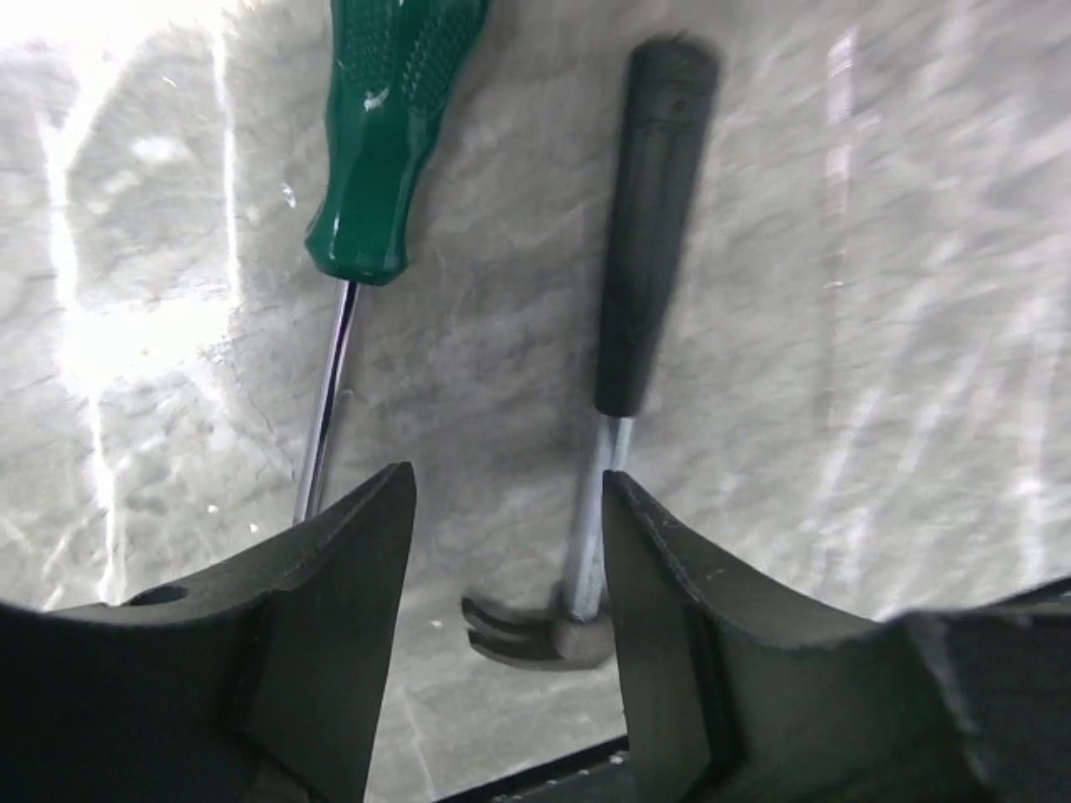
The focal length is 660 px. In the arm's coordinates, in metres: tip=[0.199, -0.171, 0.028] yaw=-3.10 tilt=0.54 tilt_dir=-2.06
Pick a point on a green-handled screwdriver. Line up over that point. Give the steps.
Green-handled screwdriver: at (399, 49)
Spot straight below the gripper: (488, 444)
Error right in the image ≈ -0.018 m
Error up in the image ≈ 0.087 m
Image right, in the arm's axes = (cos(yaw), sin(yaw)) = (cos(-3.10), sin(-3.10)) = (-0.999, -0.042)
Image up, in the arm's axes = (-sin(yaw), cos(yaw)) = (0.042, -0.999)
Move = error right × image right + error up × image up = -0.018 × (-0.999, -0.042) + 0.087 × (0.042, -0.999) = (0.022, -0.086) m
New position = tip + move = (0.199, -0.171) + (0.022, -0.086) = (0.221, -0.257) m
Distance to move = √(0.022² + (-0.086)²) = 0.089 m
Lined up before moving (within 0.02 m)? 0.089 ≥ 0.02, so no
